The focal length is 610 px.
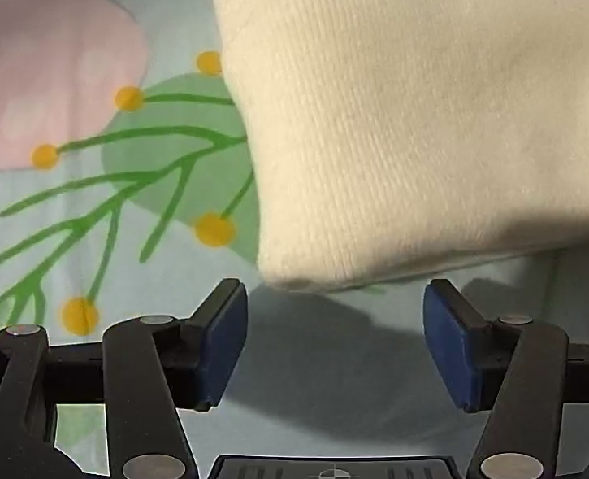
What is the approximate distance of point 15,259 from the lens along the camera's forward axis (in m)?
0.159

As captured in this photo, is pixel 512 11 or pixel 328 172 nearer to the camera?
pixel 328 172

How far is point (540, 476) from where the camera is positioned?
63 millimetres

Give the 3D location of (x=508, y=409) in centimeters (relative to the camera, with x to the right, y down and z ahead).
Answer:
(2.8, 2.4, 7.6)

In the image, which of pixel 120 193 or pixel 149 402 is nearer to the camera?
pixel 149 402

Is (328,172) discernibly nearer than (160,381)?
No

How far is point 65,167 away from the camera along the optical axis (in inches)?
6.83

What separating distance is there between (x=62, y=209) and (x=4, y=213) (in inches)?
0.70

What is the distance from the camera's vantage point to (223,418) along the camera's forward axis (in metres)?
0.158

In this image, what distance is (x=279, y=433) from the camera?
0.526 feet

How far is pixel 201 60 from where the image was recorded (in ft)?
0.663

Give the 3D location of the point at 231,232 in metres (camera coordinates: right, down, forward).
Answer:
(-0.019, -0.002, 0.179)

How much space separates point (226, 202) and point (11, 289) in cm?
6.9

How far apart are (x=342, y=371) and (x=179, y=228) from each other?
62 millimetres

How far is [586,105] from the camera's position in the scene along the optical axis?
7.20 inches

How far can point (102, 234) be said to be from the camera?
0.169 m

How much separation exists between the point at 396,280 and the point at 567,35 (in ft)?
0.339

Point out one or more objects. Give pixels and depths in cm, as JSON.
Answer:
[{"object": "cream garment", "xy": [428, 16], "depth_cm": 17.4}]
